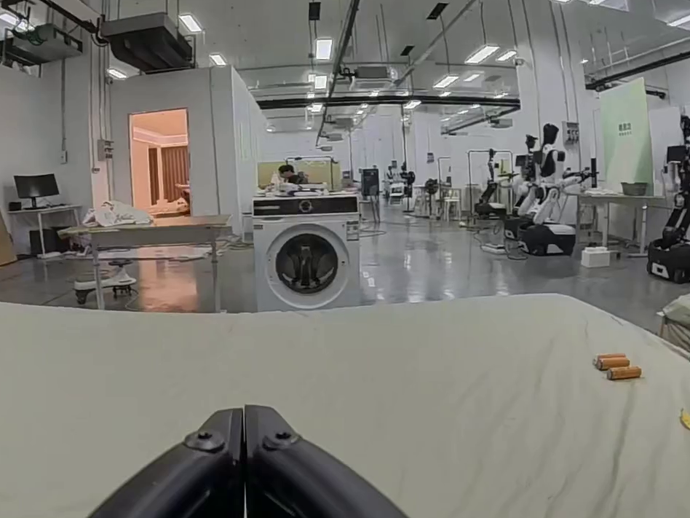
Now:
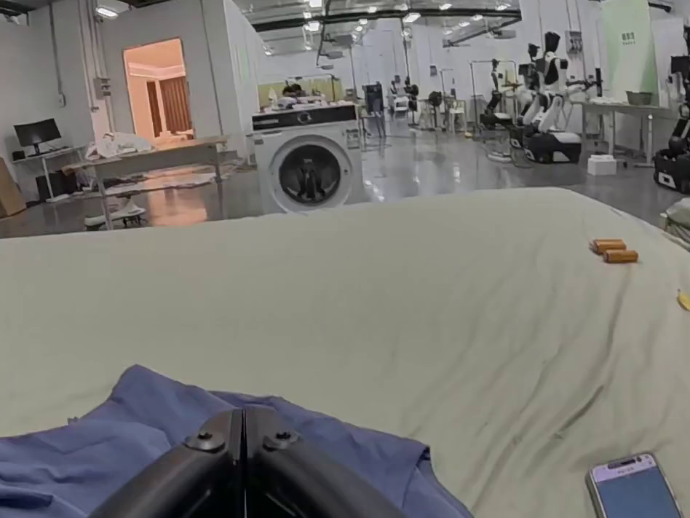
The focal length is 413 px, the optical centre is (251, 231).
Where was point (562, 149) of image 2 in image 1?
[556, 241]
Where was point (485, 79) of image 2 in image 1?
[482, 168]
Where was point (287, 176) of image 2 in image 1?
[283, 263]
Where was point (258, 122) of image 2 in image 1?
[258, 207]
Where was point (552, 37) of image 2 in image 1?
[551, 129]
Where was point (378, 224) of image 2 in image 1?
[382, 331]
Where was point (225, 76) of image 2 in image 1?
[227, 151]
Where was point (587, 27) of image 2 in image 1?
[584, 117]
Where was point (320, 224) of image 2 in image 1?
[323, 330]
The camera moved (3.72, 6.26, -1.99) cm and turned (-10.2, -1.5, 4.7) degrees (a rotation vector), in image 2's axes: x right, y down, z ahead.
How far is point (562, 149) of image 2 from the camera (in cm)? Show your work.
Match in image 1: (556, 241)
Lens distortion: too large to triangulate
Estimated depth ≈ 384.3 cm
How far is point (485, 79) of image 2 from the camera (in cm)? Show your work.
Match in image 1: (482, 168)
Lens distortion: too large to triangulate
Estimated depth ≈ 709.7 cm
